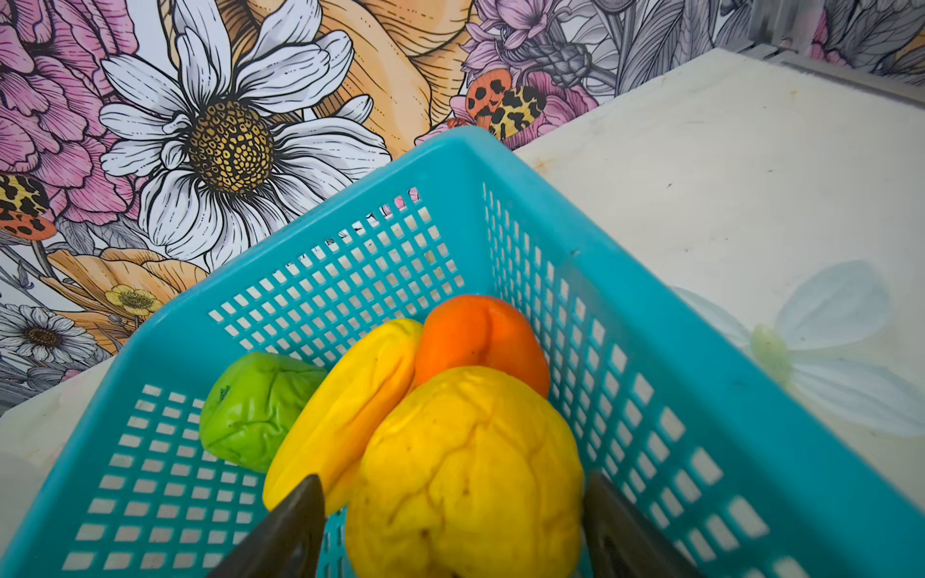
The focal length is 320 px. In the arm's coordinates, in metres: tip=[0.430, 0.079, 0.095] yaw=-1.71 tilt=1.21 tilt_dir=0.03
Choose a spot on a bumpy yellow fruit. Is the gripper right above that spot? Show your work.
Bumpy yellow fruit: pixel (470, 484)
Going straight down, the gripper lands at: (450, 491)
Gap right in the picture ≈ 0.013 m
Gap up in the picture ≈ -0.004 m
Picture right, in the arm's axes = (cos(yaw), sin(yaw)) = (cos(-1.71), sin(-1.71)) = (-0.139, -0.990)
Picture up, in the arm's axes = (-sin(yaw), cos(yaw)) = (0.990, -0.139)
Move = gap right * picture right + gap up * picture up = 0.013 * (-0.139, -0.990) + (-0.004) * (0.990, -0.139) = (-0.006, -0.012) m
New position = tip + move = (0.430, 0.079) + (-0.006, -0.012) = (0.424, 0.067) m
Distance to move = sqrt((-0.006)^2 + (-0.012)^2) = 0.013 m
Lined up (within 0.02 m)? 0.013 < 0.02, so yes
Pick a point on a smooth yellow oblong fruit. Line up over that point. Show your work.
Smooth yellow oblong fruit: pixel (367, 382)
Going straight down, the gripper lands at: (450, 491)
Gap right in the picture ≈ -0.070 m
Gap up in the picture ≈ 0.067 m
Picture right, in the arm's axes = (cos(yaw), sin(yaw)) = (cos(-1.71), sin(-1.71)) = (-0.139, -0.990)
Picture up, in the arm's axes = (-sin(yaw), cos(yaw)) = (0.990, -0.139)
Move = gap right * picture right + gap up * picture up = -0.070 * (-0.139, -0.990) + 0.067 * (0.990, -0.139) = (0.076, 0.060) m
New position = tip + move = (0.430, 0.079) + (0.076, 0.060) = (0.506, 0.139) m
Distance to move = sqrt(0.076^2 + 0.060^2) = 0.097 m
Lined up already (within 0.02 m)? 0.097 >= 0.02, so no
